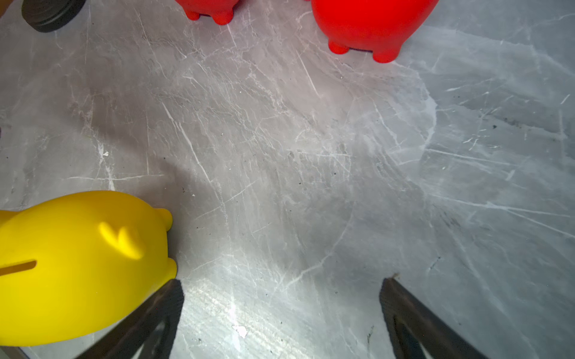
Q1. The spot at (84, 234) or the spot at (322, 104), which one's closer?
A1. I'd say the spot at (84, 234).

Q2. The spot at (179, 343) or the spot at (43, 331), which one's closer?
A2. I'd say the spot at (43, 331).

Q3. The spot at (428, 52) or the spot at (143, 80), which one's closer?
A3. I'd say the spot at (428, 52).

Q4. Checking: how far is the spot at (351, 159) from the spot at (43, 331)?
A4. About 24.3 cm, straight-line.

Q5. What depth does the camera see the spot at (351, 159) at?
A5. 19.6 cm from the camera.

